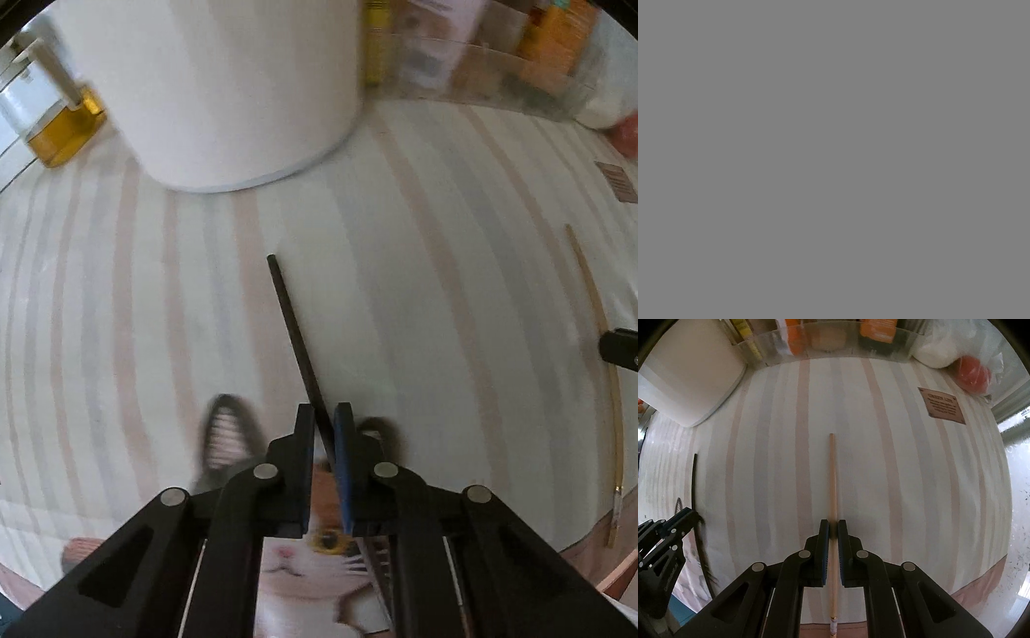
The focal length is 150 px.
Question: What's the range from the camera to the light wooden chopstick at <832, 476>?
Answer: ~5.3 inches

Question: The point at <947, 523> — depth?
Answer: ~5.0 inches

Question: The point at <807, 575> and the point at <958, 538>: how much farther off is the second one?
Answer: ~2.5 inches

Question: Could you estimate how far the point at <855, 363> is from the camera?
Answer: ~6.0 inches

Question: For the point at <795, 567> and the point at <734, 491>, whose distance to the camera is larger?
Answer: The point at <734, 491>

Question: Where along the depth axis is the point at <852, 365>, counting from the camera?
Answer: ~5.9 inches

Question: how far apart the point at <947, 523> and the light wooden chopstick at <832, 476>
Answer: ~5.3 inches

Question: What's the length of the vector from the point at <734, 491> to the point at <855, 363>?
Answer: ~8.5 inches

